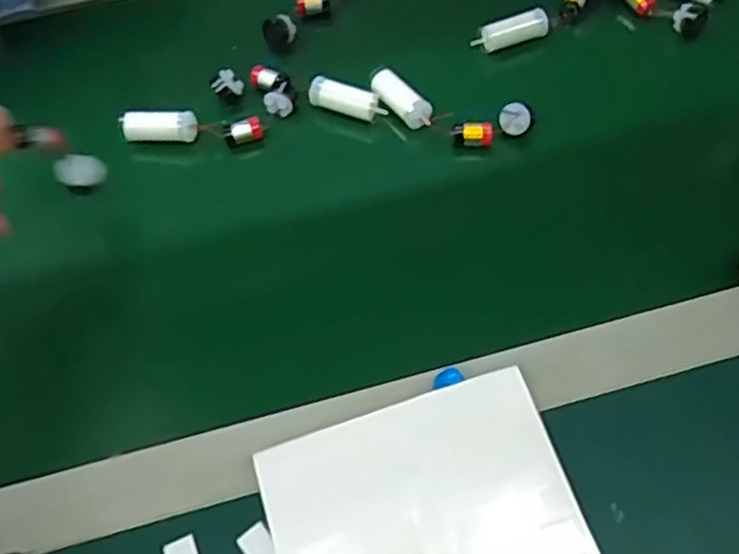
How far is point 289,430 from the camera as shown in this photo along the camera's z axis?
398 mm

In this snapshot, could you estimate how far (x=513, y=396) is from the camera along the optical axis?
38.2 cm

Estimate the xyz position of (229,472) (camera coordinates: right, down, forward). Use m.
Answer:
(-0.076, 0.106, 0.387)

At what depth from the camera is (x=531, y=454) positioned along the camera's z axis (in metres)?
0.370

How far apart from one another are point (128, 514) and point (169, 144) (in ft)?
0.891

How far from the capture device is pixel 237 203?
625mm

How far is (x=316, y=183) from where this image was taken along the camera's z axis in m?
0.625

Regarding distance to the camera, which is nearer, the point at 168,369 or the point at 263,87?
the point at 263,87

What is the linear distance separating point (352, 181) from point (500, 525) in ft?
1.137

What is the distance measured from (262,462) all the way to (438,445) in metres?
0.093

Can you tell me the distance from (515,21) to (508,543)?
391mm

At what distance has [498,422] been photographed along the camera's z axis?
0.377m

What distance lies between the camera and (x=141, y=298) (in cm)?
60.7

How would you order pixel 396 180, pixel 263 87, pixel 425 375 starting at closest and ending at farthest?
pixel 425 375
pixel 263 87
pixel 396 180

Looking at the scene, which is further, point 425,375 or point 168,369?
point 168,369

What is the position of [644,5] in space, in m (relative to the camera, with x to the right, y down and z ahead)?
(0.218, -0.216, 0.567)

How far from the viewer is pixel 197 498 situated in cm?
38.1

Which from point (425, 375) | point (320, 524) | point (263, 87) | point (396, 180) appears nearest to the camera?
point (320, 524)

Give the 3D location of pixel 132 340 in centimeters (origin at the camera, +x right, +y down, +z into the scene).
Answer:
(-20.1, 5.4, 60.6)

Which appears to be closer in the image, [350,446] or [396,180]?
[350,446]

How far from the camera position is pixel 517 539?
35.6 cm

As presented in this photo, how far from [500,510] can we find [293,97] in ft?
1.081

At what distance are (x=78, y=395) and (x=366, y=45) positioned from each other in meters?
0.378
